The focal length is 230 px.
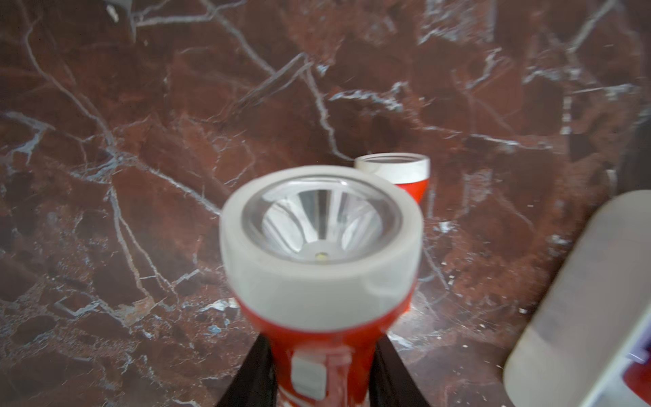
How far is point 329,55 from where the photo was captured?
0.531 ft

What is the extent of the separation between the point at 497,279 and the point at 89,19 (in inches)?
14.47

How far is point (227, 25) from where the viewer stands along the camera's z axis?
153 mm

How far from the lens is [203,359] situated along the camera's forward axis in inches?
8.16

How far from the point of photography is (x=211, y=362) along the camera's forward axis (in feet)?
0.685

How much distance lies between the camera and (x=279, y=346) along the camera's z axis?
0.065 m

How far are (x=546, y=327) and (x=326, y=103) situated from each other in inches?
10.44

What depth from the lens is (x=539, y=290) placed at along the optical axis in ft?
0.724

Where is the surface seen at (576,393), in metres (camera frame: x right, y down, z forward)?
(0.187, 0.132, 0.168)

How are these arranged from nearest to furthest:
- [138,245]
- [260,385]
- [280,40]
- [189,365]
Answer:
1. [260,385]
2. [280,40]
3. [138,245]
4. [189,365]

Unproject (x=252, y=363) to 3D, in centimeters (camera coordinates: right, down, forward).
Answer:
(-2.0, 4.3, 6.5)

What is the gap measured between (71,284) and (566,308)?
411 millimetres

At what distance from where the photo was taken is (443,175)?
0.188 metres

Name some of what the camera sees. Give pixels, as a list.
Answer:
- red flashlight [320, 282]

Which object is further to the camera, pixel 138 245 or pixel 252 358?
pixel 138 245

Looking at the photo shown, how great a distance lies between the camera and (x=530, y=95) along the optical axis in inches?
7.05

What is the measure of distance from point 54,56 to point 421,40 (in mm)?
248

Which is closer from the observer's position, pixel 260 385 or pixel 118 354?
pixel 260 385
